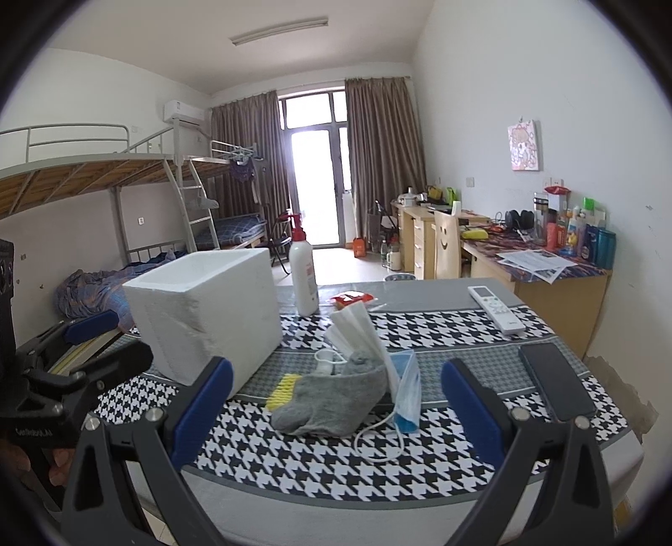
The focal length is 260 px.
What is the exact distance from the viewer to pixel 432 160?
3010mm

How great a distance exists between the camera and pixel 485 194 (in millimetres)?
1716

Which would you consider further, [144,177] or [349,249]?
[349,249]

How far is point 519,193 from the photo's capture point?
48.78 inches

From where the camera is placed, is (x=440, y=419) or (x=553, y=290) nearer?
(x=440, y=419)

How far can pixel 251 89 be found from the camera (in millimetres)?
3212

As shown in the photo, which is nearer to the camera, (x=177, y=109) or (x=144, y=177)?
(x=144, y=177)

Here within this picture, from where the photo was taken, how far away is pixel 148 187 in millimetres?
2370

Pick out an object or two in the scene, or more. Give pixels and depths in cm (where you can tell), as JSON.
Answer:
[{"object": "yellow foam net", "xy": [283, 388]}, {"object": "black phone", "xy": [556, 386]}, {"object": "open white foam box", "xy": [206, 314], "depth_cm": 26.1}, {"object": "remote", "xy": [495, 308], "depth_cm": 41.9}, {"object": "blue mask", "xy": [407, 390], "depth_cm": 25.9}, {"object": "grey sock", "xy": [331, 403], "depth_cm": 24.2}]

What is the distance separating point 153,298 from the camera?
0.258 m

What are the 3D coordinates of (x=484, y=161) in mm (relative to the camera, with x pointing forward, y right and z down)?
(1617, 1176, -987)

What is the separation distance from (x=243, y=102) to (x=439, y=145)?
315.9 centimetres

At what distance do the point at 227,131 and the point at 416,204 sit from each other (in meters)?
3.294

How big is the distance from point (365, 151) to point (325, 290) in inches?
138.17

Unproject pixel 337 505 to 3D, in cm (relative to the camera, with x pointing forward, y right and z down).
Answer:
(16.5, 0.1, 19.3)

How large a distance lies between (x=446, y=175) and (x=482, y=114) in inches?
45.73

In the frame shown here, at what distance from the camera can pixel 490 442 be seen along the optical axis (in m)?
0.062

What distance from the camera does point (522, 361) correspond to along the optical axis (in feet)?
0.977
